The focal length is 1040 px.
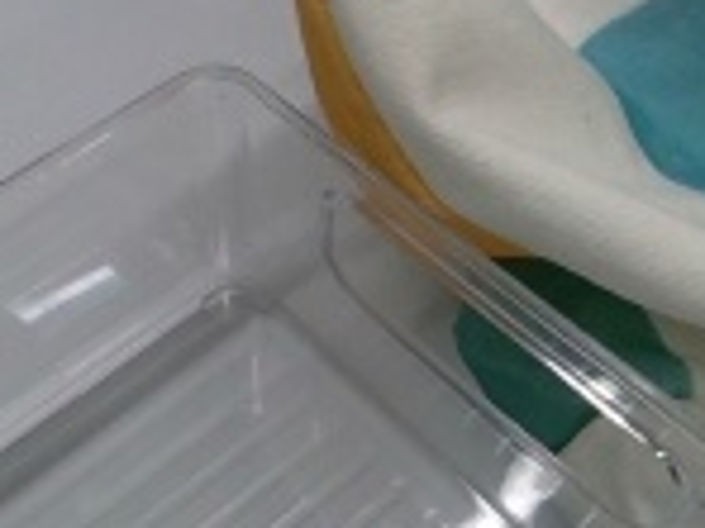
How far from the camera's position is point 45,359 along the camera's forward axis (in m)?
0.257

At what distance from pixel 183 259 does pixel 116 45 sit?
0.312 ft

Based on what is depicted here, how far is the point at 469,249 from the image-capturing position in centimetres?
19.5

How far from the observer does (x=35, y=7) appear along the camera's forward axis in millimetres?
340

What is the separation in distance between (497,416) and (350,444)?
34 mm

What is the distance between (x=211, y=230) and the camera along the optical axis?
28.1 cm

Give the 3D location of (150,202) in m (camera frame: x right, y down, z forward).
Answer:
(-0.056, -0.017, 0.278)

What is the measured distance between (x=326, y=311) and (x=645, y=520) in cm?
8.8

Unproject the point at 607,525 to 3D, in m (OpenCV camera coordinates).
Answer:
(0.051, 0.054, 0.228)

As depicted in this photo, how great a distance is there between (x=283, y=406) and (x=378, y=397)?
0.075 feet

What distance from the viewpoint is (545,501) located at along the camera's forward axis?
0.783 feet

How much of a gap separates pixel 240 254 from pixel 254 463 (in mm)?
61

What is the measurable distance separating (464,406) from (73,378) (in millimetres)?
95

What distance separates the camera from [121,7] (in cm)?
34.1

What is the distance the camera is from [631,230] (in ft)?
0.608

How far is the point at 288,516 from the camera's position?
0.235 meters

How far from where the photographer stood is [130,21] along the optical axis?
33.6cm

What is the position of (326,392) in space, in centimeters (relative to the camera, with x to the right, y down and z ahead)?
(-0.7, 3.1, 25.4)
